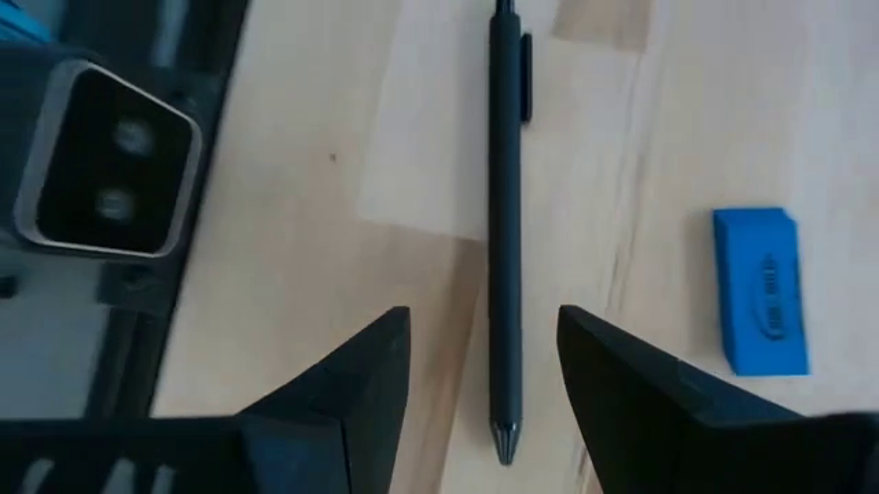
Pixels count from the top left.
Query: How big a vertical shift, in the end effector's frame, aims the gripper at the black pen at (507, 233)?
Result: 1.3cm up.
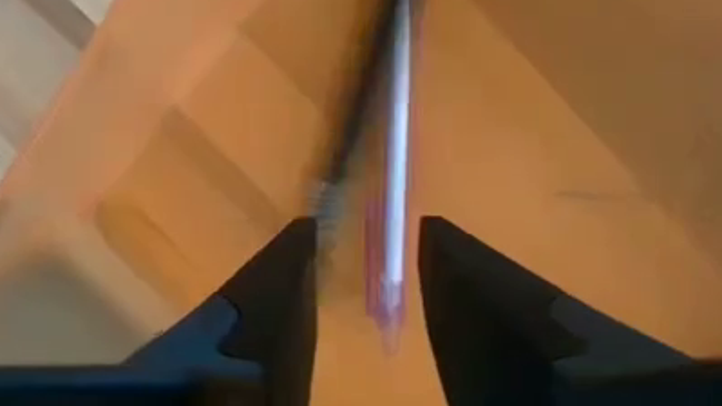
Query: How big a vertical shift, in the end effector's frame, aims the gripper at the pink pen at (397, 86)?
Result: 1.3cm up.
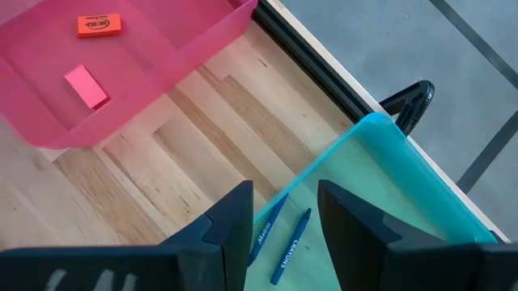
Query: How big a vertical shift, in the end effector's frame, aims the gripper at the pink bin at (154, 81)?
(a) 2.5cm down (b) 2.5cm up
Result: b
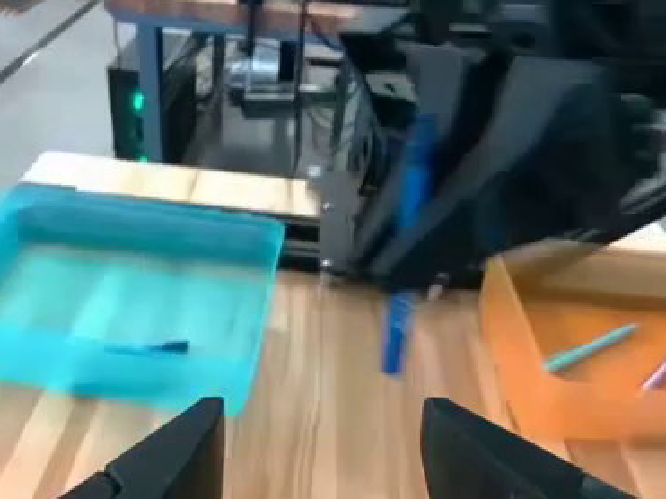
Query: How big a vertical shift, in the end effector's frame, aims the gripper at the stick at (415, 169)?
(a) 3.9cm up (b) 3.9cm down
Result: a
